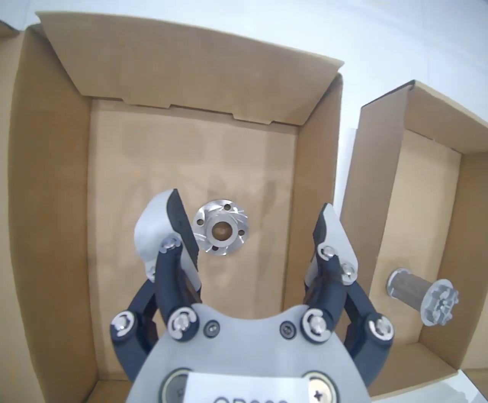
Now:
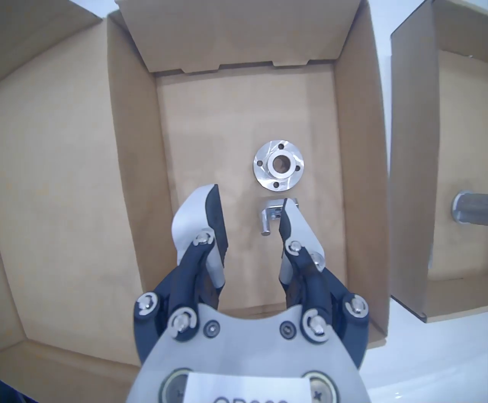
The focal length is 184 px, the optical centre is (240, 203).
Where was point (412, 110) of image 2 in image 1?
[366, 189]
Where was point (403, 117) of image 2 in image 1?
[356, 193]
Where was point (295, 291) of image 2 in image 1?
on the gripper
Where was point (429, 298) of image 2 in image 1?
hidden
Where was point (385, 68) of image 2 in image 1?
[349, 139]
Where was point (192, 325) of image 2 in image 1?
on the gripper
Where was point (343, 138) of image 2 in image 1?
[295, 205]
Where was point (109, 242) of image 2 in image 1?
out of view
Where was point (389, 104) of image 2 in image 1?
[346, 175]
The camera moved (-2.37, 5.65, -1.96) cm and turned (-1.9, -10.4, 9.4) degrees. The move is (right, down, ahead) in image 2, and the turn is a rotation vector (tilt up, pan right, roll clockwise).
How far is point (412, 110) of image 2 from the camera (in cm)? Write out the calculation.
In image 1: (366, 189)
Lens distortion: too large to triangulate
Depth by eye ≈ 18.5 cm
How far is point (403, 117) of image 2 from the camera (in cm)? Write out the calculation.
In image 1: (356, 193)
Lens distortion: too large to triangulate
Depth by eye ≈ 19.8 cm
